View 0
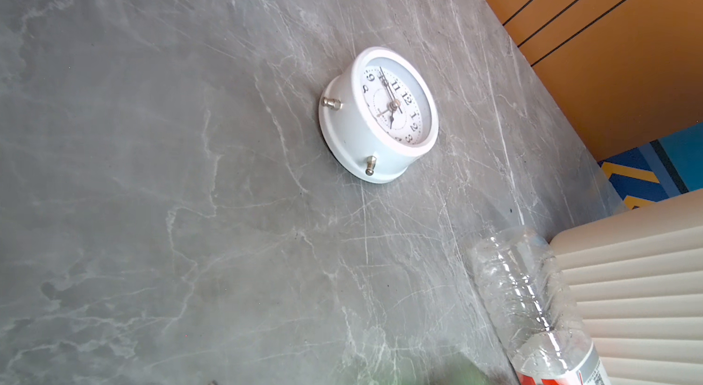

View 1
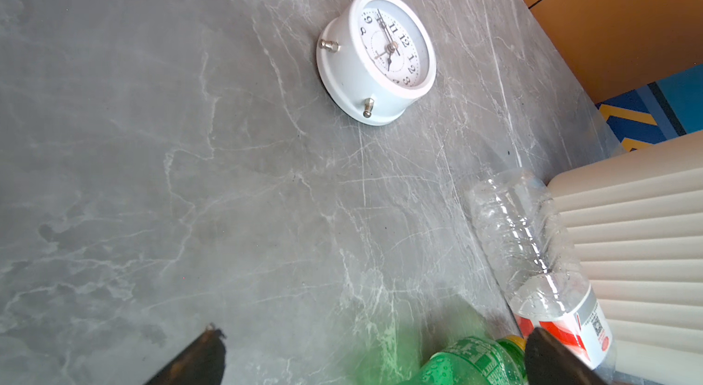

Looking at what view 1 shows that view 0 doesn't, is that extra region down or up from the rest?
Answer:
down
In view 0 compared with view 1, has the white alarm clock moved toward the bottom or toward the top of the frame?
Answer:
toward the bottom
